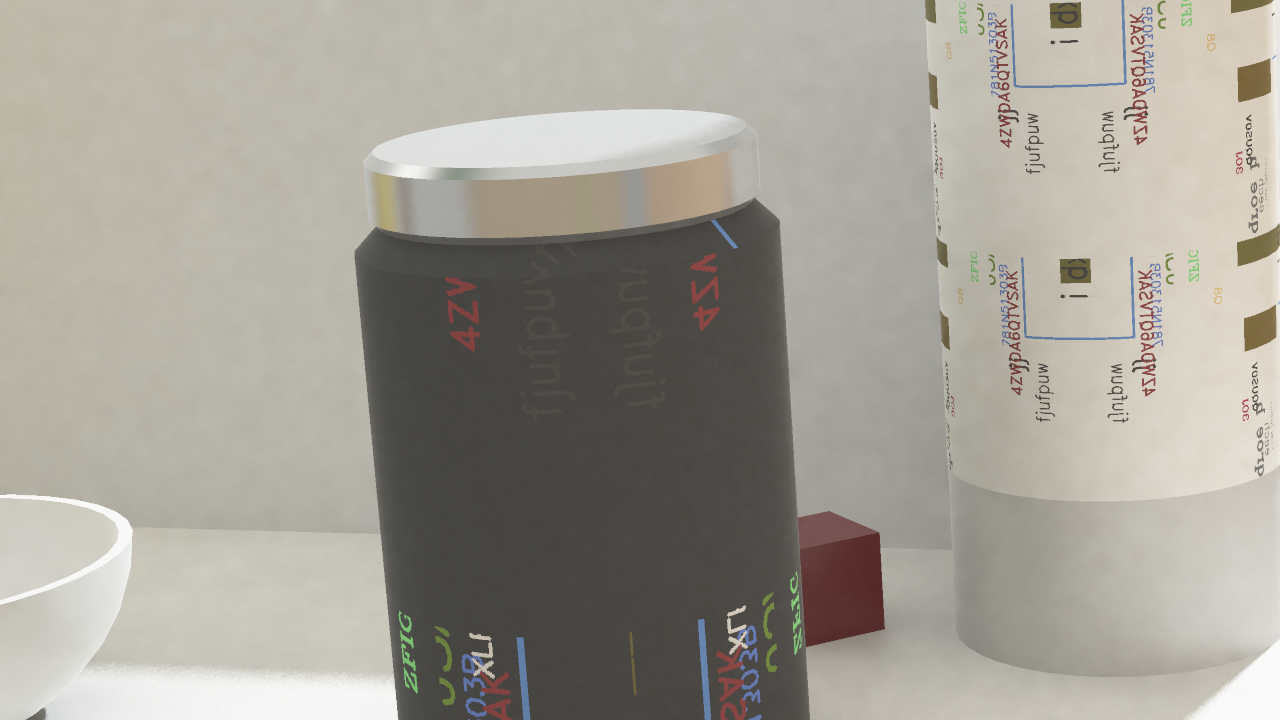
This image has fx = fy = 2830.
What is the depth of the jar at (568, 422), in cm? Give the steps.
Actual span ≈ 8.3 cm
Edges: (371, 435), (790, 409)
Span in the image = √((790 - 371)² + (435 - 409)²) = 420 px
Distance from the camera = focal length × actual span / span in the image = 2830 × 8.3 / 420 = 55.9 cm
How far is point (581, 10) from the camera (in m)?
0.722
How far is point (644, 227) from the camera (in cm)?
53.1
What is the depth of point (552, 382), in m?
0.530
